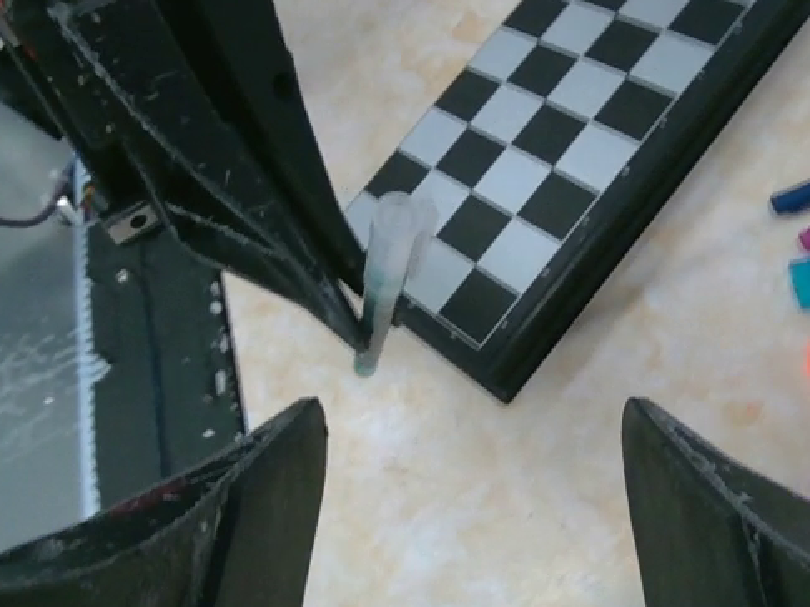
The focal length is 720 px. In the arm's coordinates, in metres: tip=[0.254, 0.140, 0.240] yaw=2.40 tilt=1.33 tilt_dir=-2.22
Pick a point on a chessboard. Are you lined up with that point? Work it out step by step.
Chessboard: pixel (549, 152)
Spot straight below the gripper: (652, 553)
Gap right in the picture ≈ -0.031 m
Gap up in the picture ≈ 0.218 m
Picture right, in the arm's axes = (cos(yaw), sin(yaw)) = (cos(2.40), sin(2.40)) = (-0.737, 0.675)
Picture up, in the arm's axes = (-sin(yaw), cos(yaw)) = (-0.675, -0.737)
Move = gap right × picture right + gap up × picture up = -0.031 × (-0.737, 0.675) + 0.218 × (-0.675, -0.737) = (-0.124, -0.182) m
New position = tip + move = (0.254, 0.140) + (-0.124, -0.182) = (0.130, -0.042) m
Distance to move = √((-0.124)² + (-0.182)²) = 0.220 m
Lined up (within 0.02 m)? 0.220 ≥ 0.02, so no
